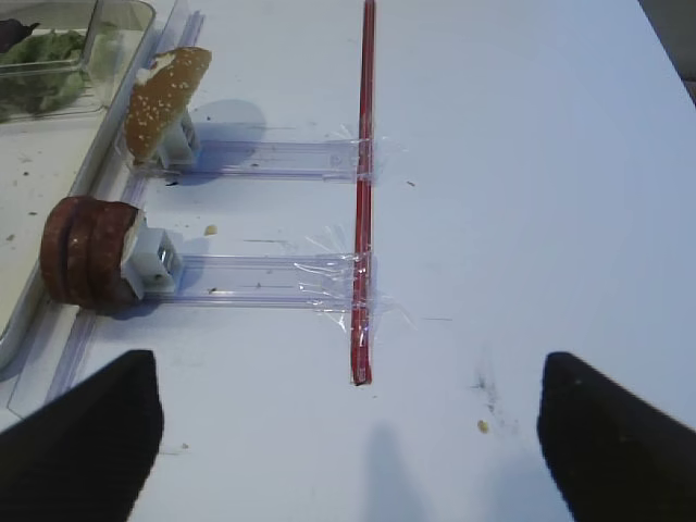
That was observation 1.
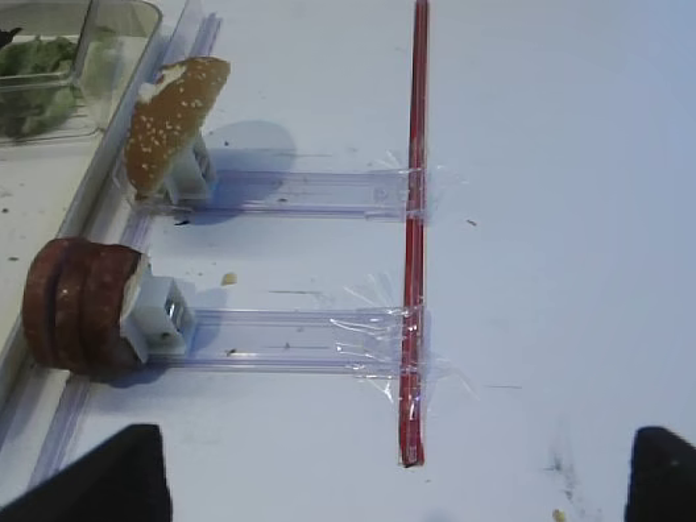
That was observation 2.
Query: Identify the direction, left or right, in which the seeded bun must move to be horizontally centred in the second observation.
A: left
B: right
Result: B
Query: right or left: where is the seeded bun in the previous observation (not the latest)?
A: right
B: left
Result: B
